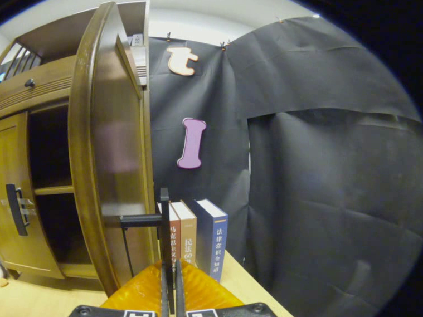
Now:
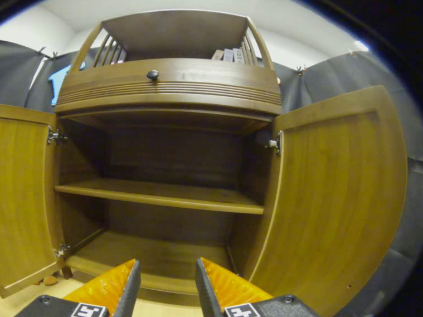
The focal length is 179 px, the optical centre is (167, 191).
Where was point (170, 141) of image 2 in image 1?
hidden
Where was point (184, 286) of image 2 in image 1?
hidden
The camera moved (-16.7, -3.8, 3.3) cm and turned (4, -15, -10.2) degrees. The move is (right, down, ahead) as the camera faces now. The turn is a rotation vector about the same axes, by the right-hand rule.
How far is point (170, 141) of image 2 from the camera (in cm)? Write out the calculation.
In image 1: hidden, so can't triangulate
Estimated depth ≈ 63.7 cm
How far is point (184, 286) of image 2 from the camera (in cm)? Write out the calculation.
In image 1: hidden, so can't triangulate
Estimated depth ≈ 47.6 cm
